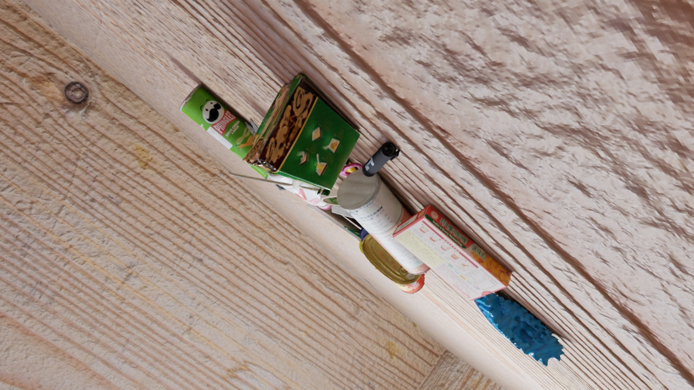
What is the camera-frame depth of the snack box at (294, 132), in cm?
61.8
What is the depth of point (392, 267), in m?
1.08
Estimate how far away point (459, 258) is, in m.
0.69
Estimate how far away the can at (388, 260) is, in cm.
97.4
